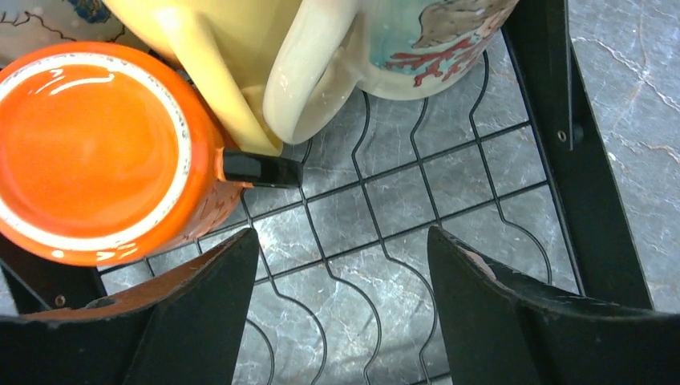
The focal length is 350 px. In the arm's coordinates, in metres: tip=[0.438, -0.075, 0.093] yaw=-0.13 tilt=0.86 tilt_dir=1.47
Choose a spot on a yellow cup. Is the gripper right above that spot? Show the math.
Yellow cup: at (218, 36)
Where the gripper would land: (345, 219)
Offset right in the image ≈ -0.042 m
Offset up in the image ≈ 0.074 m
Image right, in the arm's axes = (cos(yaw), sin(yaw)) = (cos(-0.13), sin(-0.13)) = (0.992, -0.130)
Image up, in the arm's axes = (-sin(yaw), cos(yaw)) = (0.130, 0.992)
Move = offset right * image right + offset up * image up = -0.042 * (0.992, -0.130) + 0.074 * (0.130, 0.992) = (-0.032, 0.079) m
Goal = tip + move = (0.438, -0.075) + (-0.032, 0.079) = (0.406, 0.004) m
Length of the move = sqrt((-0.032)^2 + 0.079^2) = 0.085 m
Lined up (within 0.02 m)? 0.085 >= 0.02, so no
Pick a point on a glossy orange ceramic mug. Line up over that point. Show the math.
Glossy orange ceramic mug: at (126, 170)
Where the gripper would land: (345, 219)
Offset right in the image ≈ -0.076 m
Offset up in the image ≈ 0.027 m
Image right, in the arm's axes = (cos(yaw), sin(yaw)) = (cos(-0.13), sin(-0.13)) = (0.992, -0.130)
Image up, in the arm's axes = (-sin(yaw), cos(yaw)) = (0.130, 0.992)
Move = offset right * image right + offset up * image up = -0.076 * (0.992, -0.130) + 0.027 * (0.130, 0.992) = (-0.072, 0.037) m
Goal = tip + move = (0.438, -0.075) + (-0.072, 0.037) = (0.366, -0.038) m
Length of the move = sqrt((-0.072)^2 + 0.037^2) = 0.081 m
Lined up before the move (within 0.02 m)? 0.081 >= 0.02, so no
